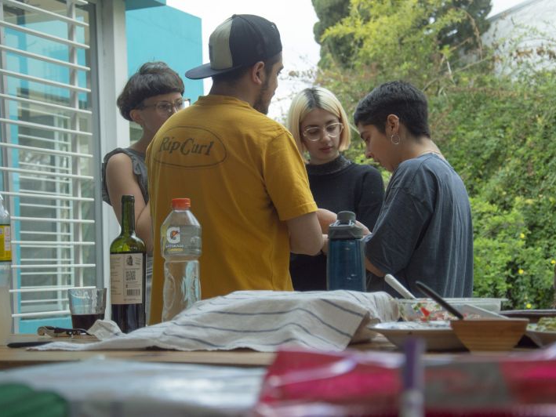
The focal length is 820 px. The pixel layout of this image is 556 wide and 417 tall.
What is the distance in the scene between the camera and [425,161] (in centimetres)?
252

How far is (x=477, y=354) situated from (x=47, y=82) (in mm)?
3558

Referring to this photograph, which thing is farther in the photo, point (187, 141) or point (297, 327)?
point (187, 141)

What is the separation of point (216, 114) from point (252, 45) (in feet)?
0.70

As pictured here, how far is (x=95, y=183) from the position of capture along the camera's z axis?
4701mm

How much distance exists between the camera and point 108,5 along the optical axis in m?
4.74

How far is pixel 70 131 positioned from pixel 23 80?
36 centimetres

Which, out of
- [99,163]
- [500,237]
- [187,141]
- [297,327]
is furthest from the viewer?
[500,237]

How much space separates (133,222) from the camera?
198 centimetres

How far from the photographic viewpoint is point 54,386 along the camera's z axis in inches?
21.0

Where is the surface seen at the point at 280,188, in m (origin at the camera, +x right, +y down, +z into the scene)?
(0.01, -0.05, 2.09)

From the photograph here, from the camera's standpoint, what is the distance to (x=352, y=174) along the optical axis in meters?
3.13

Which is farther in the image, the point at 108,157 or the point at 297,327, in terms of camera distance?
the point at 108,157

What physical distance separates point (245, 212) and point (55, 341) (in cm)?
61

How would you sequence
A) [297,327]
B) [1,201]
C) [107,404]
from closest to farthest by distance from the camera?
[107,404] < [297,327] < [1,201]

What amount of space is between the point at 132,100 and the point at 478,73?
747cm

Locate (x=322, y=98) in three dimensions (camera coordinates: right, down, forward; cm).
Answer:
(18, -43, 322)

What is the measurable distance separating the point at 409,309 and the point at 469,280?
115 cm

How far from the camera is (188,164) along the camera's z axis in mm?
2192

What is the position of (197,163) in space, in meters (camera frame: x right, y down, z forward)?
(-0.22, -0.12, 2.19)

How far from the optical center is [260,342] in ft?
4.61

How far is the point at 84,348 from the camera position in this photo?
150 cm

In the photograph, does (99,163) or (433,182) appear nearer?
(433,182)
